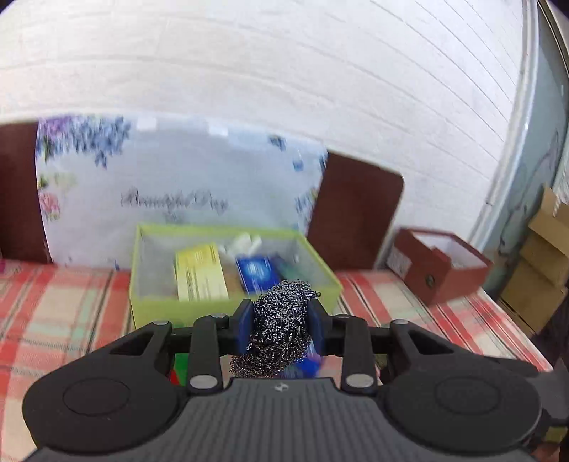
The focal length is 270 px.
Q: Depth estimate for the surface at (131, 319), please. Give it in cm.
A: 32 centimeters.
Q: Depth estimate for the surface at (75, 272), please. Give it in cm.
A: 35 centimeters.
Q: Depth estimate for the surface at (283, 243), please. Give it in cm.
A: 48 centimeters.
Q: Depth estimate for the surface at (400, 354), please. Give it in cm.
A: 7 centimeters.
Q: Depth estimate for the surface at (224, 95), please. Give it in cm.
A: 35 centimeters.
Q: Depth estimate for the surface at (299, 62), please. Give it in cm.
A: 35 centimeters.
